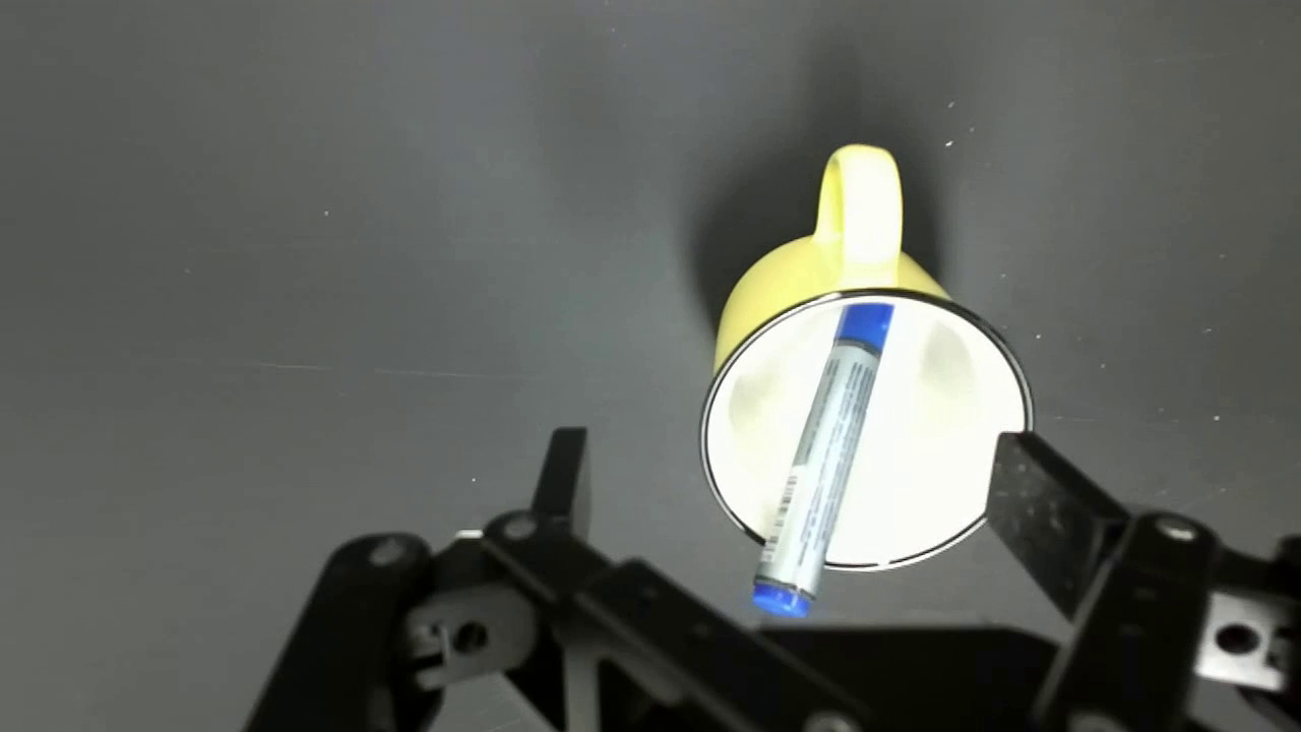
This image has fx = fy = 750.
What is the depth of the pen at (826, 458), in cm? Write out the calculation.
Actual size ≈ 1.6 cm
Opposite edges: (798, 450), (851, 466)
Size in the image = √((851 - 798)² + (466 - 450)²) = 55 px
Distance from the camera = focal length × actual size / size in the image = 750 × 1.6 / 55 = 21.8 cm
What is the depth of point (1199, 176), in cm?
26.5
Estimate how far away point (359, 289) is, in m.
0.315
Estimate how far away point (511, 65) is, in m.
0.271
